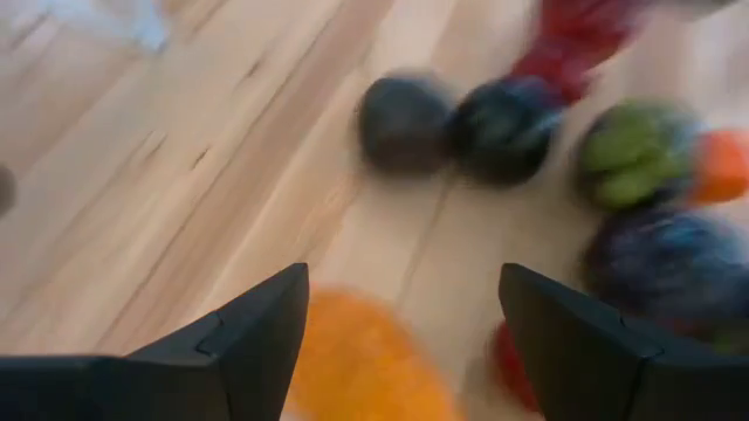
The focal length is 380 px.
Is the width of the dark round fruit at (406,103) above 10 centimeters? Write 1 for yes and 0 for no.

0

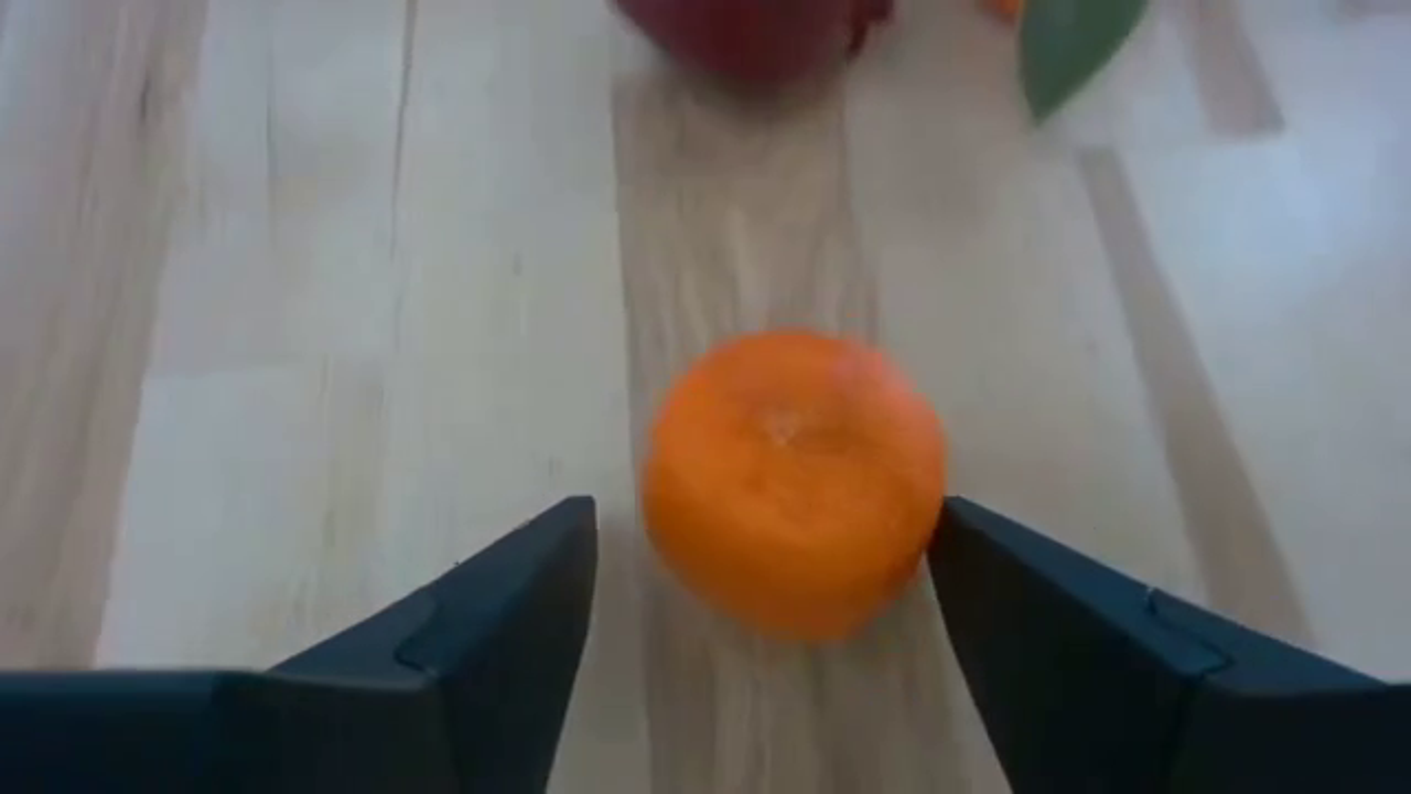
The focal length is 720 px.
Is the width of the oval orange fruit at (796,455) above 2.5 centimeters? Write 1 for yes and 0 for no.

1

